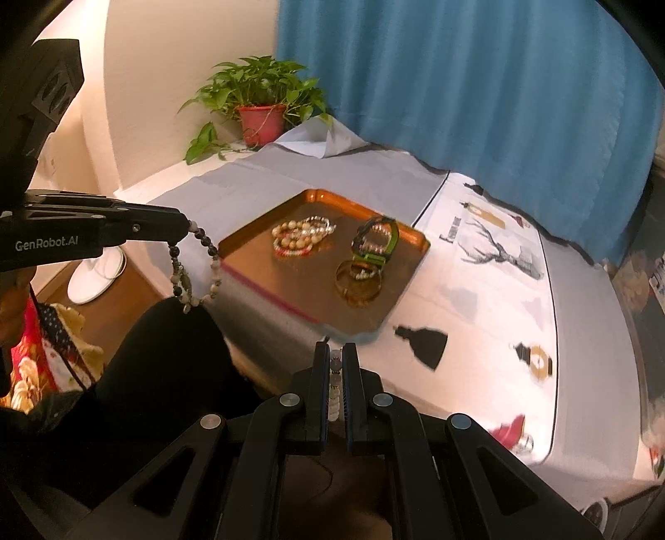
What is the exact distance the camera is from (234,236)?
1.189 ft

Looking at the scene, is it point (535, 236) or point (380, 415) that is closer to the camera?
point (380, 415)

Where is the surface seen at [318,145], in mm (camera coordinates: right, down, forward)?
(-44, -396, 674)

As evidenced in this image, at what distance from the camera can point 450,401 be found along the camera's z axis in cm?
22.9

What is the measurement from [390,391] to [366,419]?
185 mm

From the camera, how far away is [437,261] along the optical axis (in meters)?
0.39

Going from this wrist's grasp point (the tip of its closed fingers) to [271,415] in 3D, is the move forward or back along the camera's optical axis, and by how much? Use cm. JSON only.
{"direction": "back", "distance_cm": 5.9}

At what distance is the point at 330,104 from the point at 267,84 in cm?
23.6

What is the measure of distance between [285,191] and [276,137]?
1.028 ft

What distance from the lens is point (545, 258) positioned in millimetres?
459

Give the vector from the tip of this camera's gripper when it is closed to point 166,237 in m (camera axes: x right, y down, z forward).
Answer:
(-0.105, -0.064, 0.004)

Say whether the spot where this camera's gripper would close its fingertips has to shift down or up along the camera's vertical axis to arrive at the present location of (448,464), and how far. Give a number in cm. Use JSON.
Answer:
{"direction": "down", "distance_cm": 1.7}

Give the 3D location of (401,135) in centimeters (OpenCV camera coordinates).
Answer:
(21.6, -46.6, 70.2)

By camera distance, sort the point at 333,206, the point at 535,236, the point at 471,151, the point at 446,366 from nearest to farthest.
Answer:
the point at 446,366, the point at 333,206, the point at 535,236, the point at 471,151

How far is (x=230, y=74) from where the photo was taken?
47.4 cm

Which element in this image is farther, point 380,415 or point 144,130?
point 144,130

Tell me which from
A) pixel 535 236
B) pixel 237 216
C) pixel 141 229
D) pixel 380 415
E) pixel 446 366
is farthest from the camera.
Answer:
pixel 535 236

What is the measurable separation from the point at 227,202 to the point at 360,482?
29.97 inches

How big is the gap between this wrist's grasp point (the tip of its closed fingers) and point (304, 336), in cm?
15.1

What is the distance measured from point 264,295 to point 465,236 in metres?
0.40

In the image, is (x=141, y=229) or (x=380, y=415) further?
(x=141, y=229)

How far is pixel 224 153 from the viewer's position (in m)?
0.67

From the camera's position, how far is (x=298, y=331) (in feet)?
0.91

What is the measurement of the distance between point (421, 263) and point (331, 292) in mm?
151

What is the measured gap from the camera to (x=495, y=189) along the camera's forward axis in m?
0.57

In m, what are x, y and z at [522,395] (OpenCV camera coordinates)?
(0.235, 0.142, 0.231)

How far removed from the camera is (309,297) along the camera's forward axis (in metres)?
0.31
